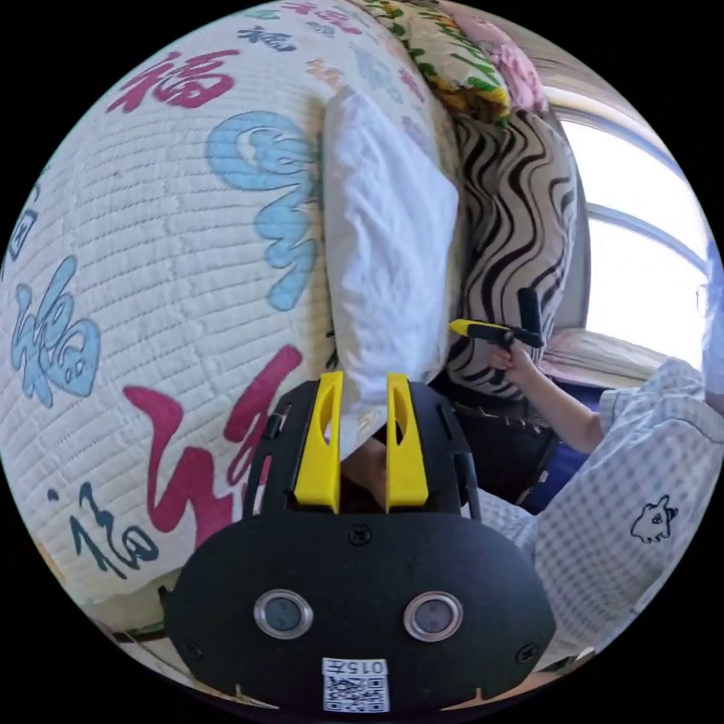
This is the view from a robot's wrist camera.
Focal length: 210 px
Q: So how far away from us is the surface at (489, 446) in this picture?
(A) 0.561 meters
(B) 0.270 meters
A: A
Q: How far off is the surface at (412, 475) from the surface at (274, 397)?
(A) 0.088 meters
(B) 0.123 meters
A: B
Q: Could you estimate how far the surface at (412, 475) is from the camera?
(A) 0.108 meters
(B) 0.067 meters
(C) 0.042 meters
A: B
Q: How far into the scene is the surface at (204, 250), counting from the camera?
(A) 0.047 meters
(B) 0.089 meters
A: B
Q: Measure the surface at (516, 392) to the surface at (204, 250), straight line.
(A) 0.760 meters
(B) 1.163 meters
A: A
